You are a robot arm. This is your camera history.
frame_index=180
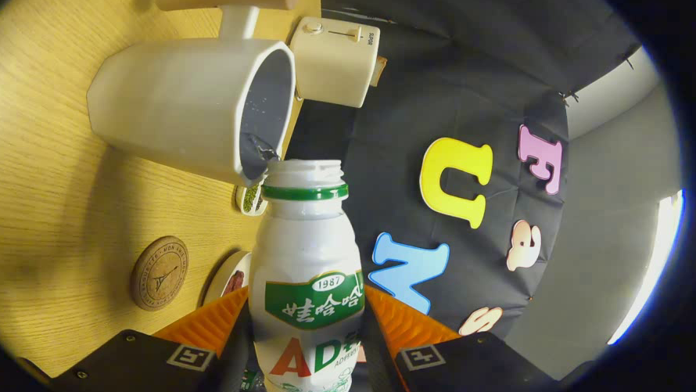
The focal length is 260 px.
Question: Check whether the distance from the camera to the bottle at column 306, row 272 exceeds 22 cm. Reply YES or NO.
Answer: NO

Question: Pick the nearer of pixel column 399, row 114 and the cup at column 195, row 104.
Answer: cup at column 195, row 104

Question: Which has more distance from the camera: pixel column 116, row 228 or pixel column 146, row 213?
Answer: pixel column 146, row 213

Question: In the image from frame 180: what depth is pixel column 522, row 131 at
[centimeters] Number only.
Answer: 77.8

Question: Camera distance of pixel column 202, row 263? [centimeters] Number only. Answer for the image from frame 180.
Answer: 27.1

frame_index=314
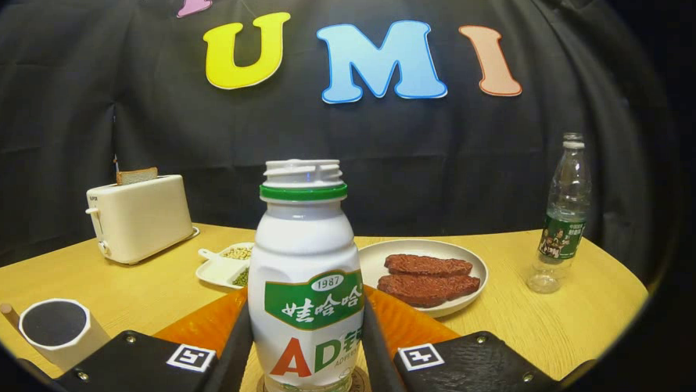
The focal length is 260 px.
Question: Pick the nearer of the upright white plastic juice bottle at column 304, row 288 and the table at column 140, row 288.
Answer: upright white plastic juice bottle

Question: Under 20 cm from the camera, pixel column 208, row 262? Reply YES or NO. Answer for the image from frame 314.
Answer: NO

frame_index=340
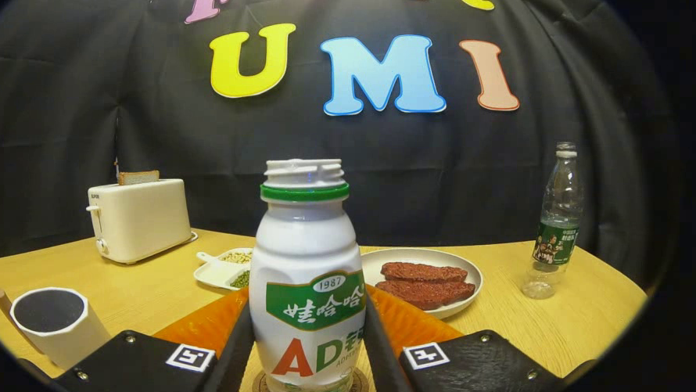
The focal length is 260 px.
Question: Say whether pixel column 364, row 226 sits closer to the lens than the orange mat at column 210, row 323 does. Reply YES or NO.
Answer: NO

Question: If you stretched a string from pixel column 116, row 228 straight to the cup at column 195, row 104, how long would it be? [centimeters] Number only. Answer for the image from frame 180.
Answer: 12.4

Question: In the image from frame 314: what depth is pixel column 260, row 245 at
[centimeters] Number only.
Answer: 9.9

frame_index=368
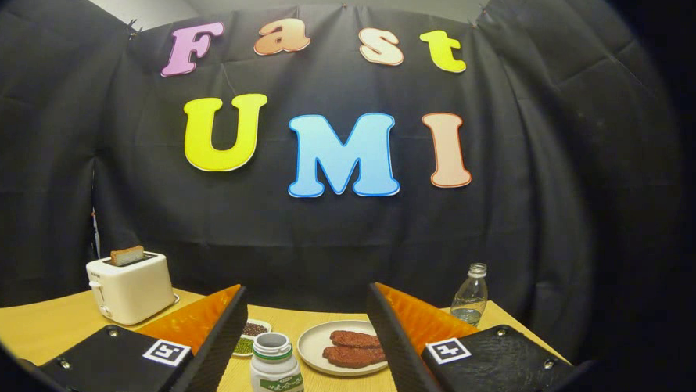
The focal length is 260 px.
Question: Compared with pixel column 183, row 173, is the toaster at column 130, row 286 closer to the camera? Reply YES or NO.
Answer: YES

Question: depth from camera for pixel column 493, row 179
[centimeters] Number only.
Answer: 75.4

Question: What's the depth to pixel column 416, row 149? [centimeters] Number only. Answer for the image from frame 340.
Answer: 62.0

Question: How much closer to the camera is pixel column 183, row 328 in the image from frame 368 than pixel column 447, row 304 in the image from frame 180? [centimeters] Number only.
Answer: 70.0

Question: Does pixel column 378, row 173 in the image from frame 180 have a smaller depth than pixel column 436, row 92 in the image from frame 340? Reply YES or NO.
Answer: NO

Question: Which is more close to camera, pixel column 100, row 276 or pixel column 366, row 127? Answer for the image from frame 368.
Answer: pixel column 100, row 276

